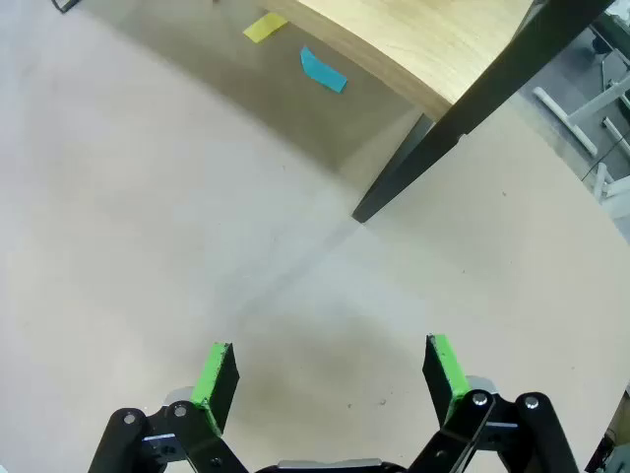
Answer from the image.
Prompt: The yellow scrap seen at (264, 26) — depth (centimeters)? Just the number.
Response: 28.3

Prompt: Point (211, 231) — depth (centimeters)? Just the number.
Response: 25.2

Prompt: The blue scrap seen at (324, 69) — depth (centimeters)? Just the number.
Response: 28.0

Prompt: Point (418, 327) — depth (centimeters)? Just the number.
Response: 26.0

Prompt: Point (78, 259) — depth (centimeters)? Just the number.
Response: 23.5

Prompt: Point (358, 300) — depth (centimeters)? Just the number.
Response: 25.8

